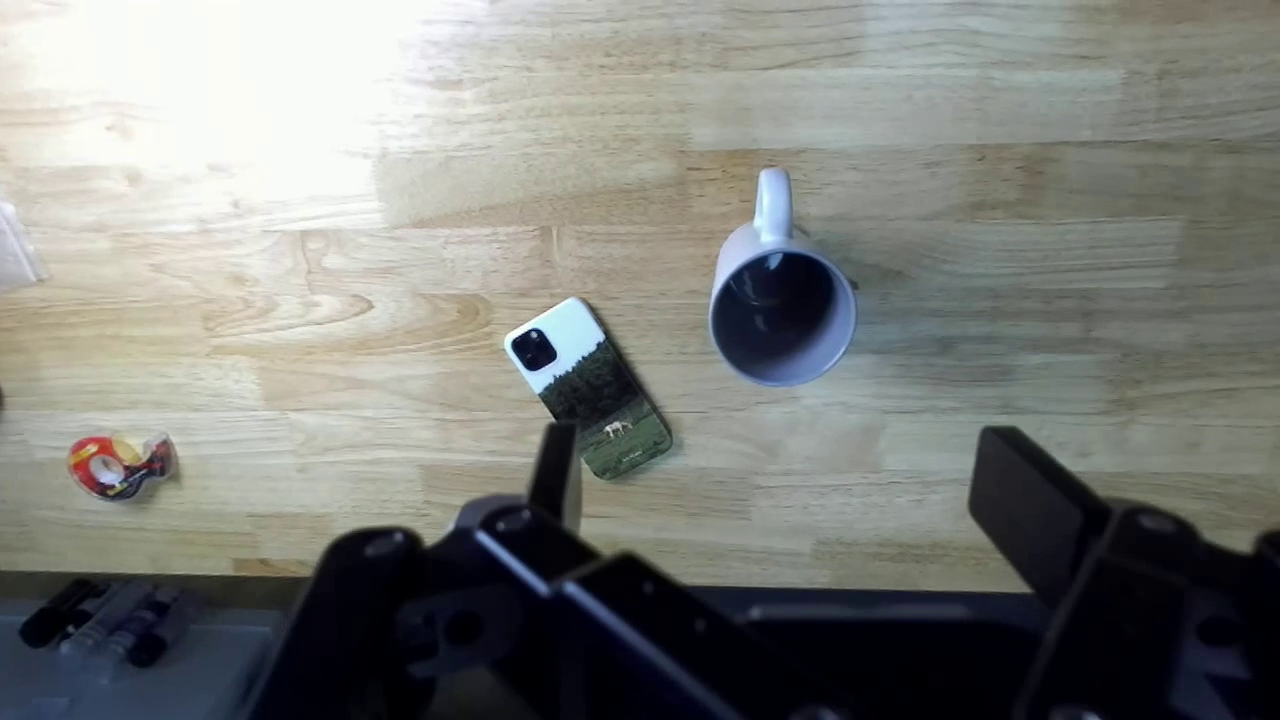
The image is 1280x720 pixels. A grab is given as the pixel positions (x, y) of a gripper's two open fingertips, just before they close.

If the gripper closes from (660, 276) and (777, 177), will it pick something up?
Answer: No

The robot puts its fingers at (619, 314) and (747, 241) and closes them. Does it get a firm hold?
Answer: No

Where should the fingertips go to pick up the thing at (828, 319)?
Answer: [[701, 318], [833, 244]]

